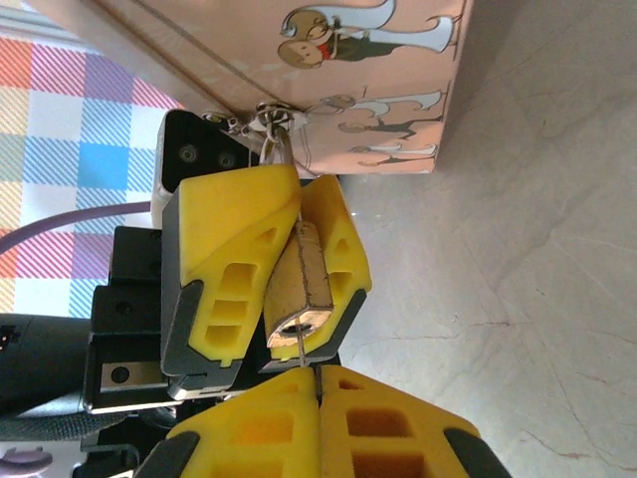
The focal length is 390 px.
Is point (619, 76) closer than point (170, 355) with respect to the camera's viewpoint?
No

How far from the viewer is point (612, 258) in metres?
0.14

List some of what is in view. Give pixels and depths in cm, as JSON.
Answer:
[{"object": "thin silvery key", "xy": [301, 348], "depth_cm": 11.2}, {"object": "small brass padlock", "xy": [297, 284], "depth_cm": 10.1}]

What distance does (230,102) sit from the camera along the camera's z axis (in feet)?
0.45

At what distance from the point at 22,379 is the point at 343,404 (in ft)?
0.57

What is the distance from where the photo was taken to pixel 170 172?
0.594ft

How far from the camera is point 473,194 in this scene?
0.662 feet

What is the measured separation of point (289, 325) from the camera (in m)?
0.10

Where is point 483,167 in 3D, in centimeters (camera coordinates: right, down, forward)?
(8.5, -3.6, 19.6)

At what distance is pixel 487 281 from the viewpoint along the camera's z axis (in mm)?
190

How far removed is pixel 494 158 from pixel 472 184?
18mm

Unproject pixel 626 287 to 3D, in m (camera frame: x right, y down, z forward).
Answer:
(0.105, 0.016, 0.130)

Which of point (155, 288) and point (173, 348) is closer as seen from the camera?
point (173, 348)

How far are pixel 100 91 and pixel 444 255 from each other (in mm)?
793

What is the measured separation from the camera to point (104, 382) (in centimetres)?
13.5

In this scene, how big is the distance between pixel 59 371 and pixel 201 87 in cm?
14.8

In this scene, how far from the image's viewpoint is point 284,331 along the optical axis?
0.353 feet

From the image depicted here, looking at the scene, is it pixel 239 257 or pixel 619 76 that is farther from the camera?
pixel 619 76
